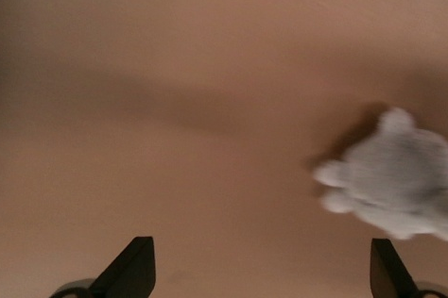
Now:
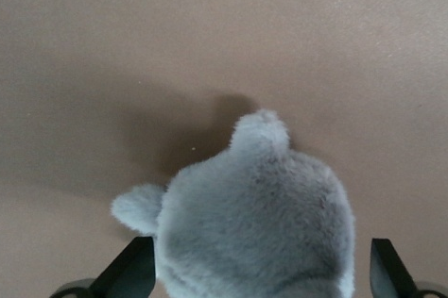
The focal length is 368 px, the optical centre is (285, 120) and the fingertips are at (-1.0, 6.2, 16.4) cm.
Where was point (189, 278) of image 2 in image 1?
[374, 201]
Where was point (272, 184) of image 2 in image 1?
[408, 147]
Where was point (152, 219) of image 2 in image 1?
[339, 178]
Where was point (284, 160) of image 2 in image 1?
[412, 134]
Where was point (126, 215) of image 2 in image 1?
[324, 177]
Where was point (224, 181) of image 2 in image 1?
[380, 149]
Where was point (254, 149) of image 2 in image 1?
[393, 129]
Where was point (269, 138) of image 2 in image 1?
[401, 122]
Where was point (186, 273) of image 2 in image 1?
[371, 199]
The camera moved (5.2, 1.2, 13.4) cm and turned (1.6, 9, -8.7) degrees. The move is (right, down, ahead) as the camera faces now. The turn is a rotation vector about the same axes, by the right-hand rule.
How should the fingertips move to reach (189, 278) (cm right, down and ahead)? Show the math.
In image 1: (374, 201)
Lens distortion: small
Without the rotation = (374, 201) rotated by (-1.6, -9, 8.7) degrees = (301, 218)
Shift in x = 301 - 189 = 112 px
Pixels from centre = 301 - 285 = 16 px
Depth = (focal length * move right - pixels from centre * move ahead) / shift = (368 * 5.2 - 16 * 13.4) / 112 = (1913.6 - 214.4) / 112 = 1699.2 / 112 = 15.2 cm
Right of the camera = (x - centre x) * depth / focal length = (189 - 285) * 15.2 / 368 = -4.0 cm
Down from the camera = (y - centre y) * depth / focal length = (278 - 120) * 15.2 / 368 = 6.5 cm
Offset = (right, down, depth) - fingertips = (-4.0, 6.5, 15.2) - (-1.0, 6.2, 16.4) = (-3.0, 0.3, -1.2) cm
Between the fingers? maybe
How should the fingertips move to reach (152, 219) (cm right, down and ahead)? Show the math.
In image 1: (339, 178)
Lens distortion: small
Without the rotation = (339, 178) rotated by (-1.6, -9, 8.7) degrees = (271, 191)
Shift in x = 271 - 152 = 119 px
Pixels from centre = 271 - 285 = -14 px
Depth = (focal length * move right - pixels from centre * move ahead) / shift = (368 * 5.2 - (-14) * 13.4) / 119 = (1913.6 - (-187.6)) / 119 = 2101.2 / 119 = 17.7 cm
Right of the camera = (x - centre x) * depth / focal length = (152 - 285) * 17.7 / 368 = -6.4 cm
Down from the camera = (y - centre y) * depth / focal length = (219 - 120) * 17.7 / 368 = 4.8 cm
Offset = (right, down, depth) - fingertips = (-6.4, 4.8, 17.7) - (-1.0, 6.2, 16.4) = (-5.4, -1.4, 1.3) cm
Between the fingers? no
